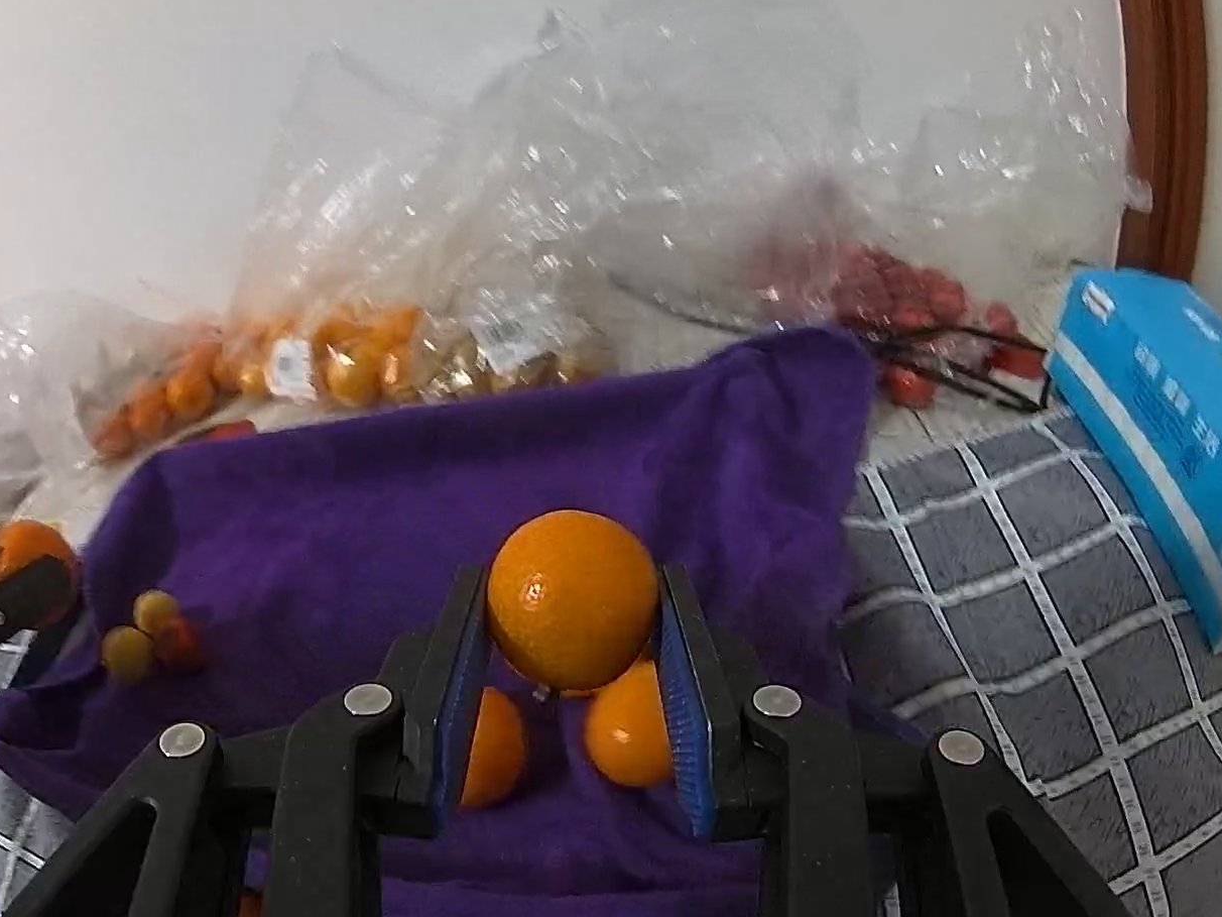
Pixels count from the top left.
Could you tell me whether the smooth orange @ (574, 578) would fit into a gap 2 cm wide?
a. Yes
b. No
b
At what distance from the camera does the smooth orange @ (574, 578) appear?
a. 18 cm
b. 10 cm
b
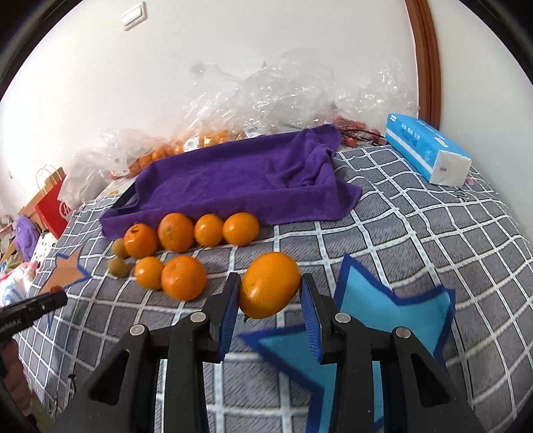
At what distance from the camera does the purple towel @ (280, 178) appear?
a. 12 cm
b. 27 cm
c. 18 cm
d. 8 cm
b
